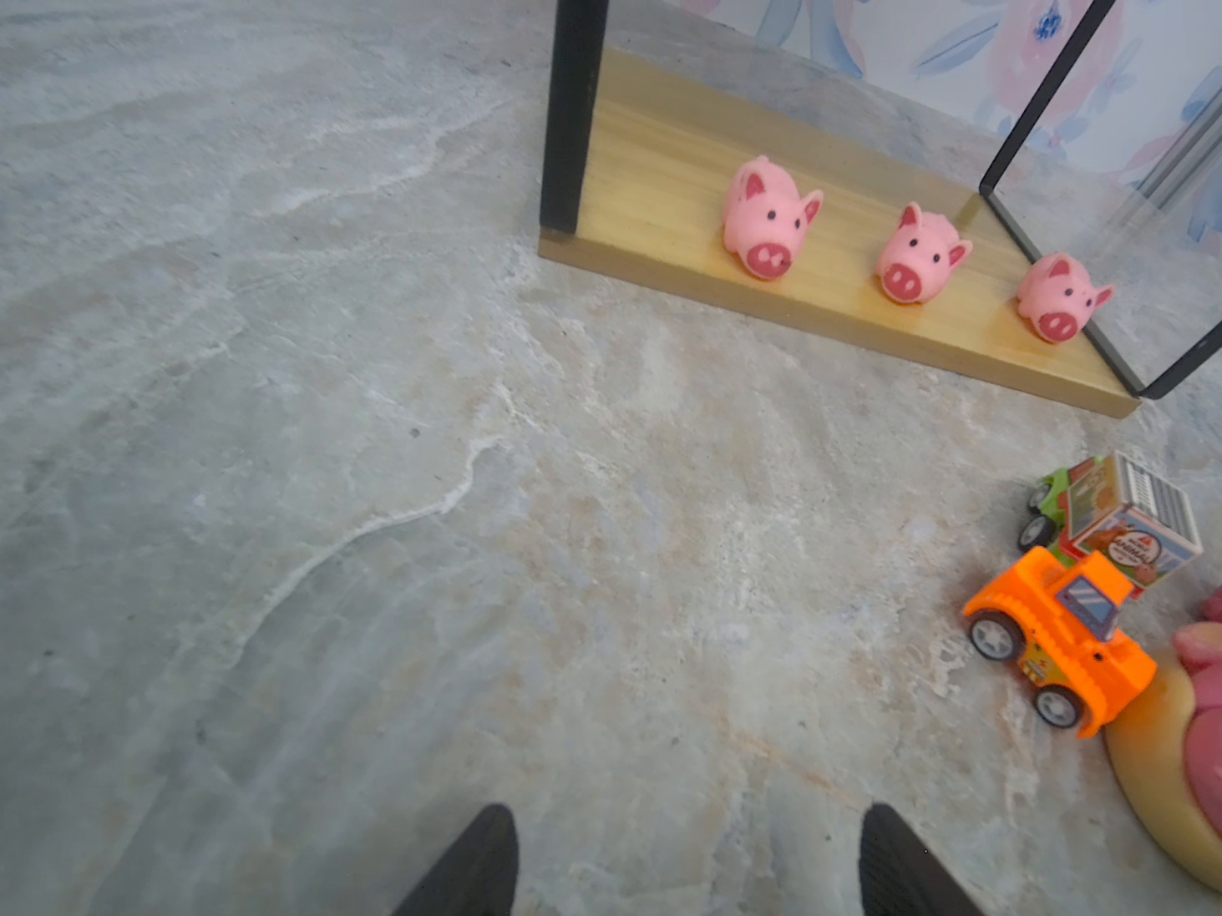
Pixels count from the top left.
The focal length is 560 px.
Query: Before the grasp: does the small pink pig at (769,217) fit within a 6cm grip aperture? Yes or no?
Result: yes
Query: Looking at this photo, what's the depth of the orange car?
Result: ~15.1cm
